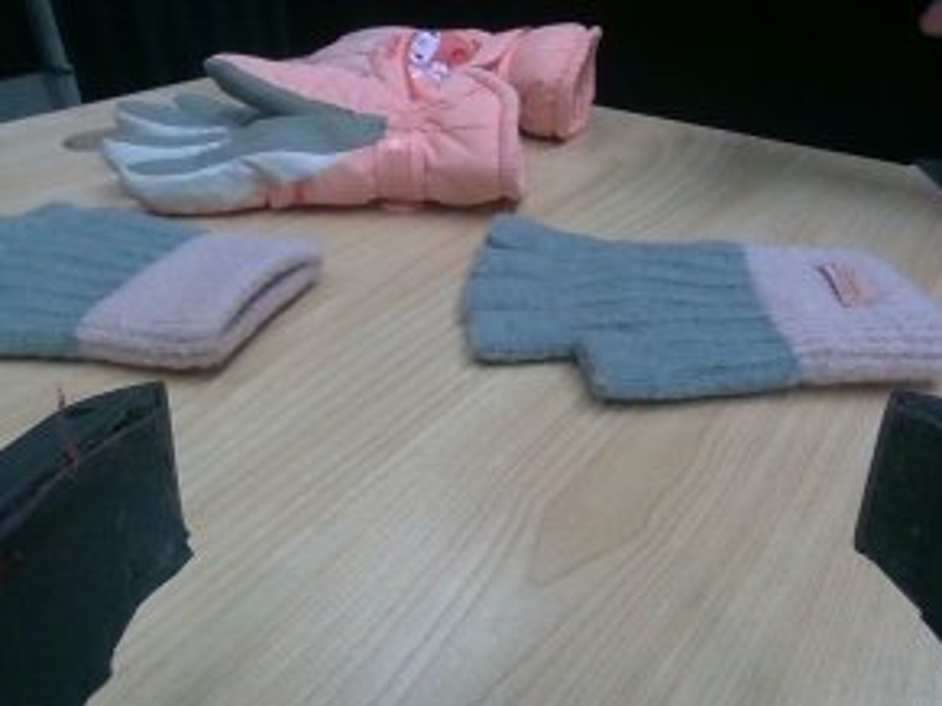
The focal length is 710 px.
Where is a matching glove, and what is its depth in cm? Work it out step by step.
Location: (325, 137)
Edges: (108, 137), (515, 126)
Size in pixels = sqrt((515 - 108)**2 + (137 - 126)**2) = 407 px
True size ~ 19.9 cm
Depth = focal length * true size / size in pixels = 710 * 19.9 / 407 = 34.7 cm
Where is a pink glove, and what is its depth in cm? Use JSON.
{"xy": [542, 56], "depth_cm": 39.2}
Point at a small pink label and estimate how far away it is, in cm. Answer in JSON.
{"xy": [856, 293], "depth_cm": 24.1}
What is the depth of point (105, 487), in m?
0.076
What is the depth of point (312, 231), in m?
0.318
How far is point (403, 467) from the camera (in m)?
0.192
